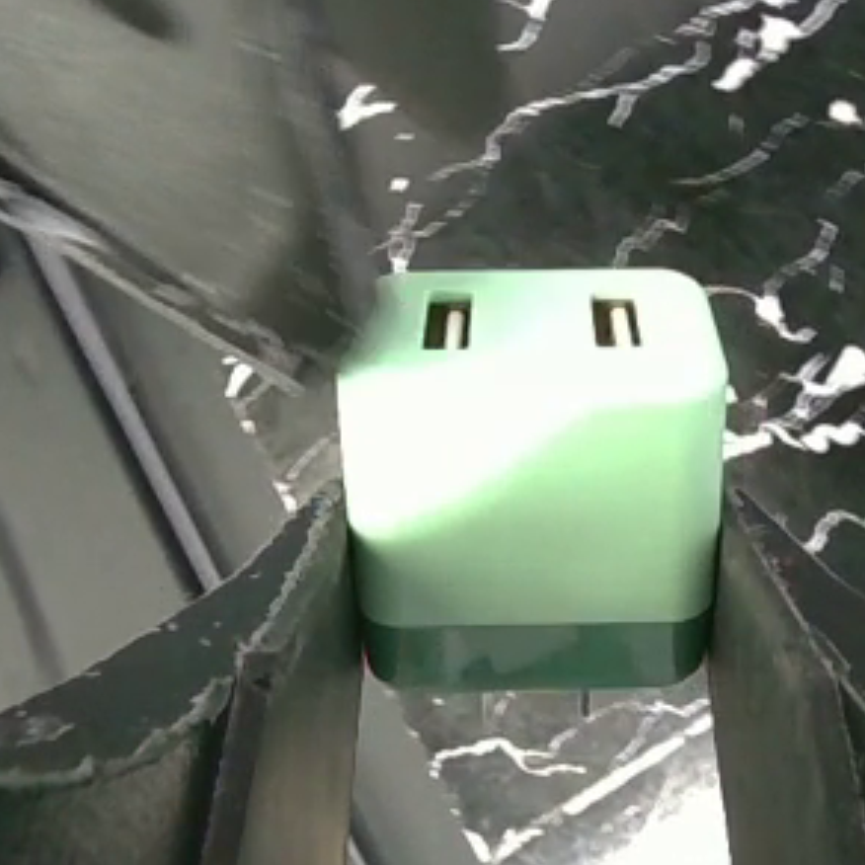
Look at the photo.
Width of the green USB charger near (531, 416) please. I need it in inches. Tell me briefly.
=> In reality, the green USB charger near (531, 416) is 1.5 in wide.
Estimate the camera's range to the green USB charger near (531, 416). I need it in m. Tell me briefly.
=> The camera is separated from the green USB charger near (531, 416) by 0.115 m.
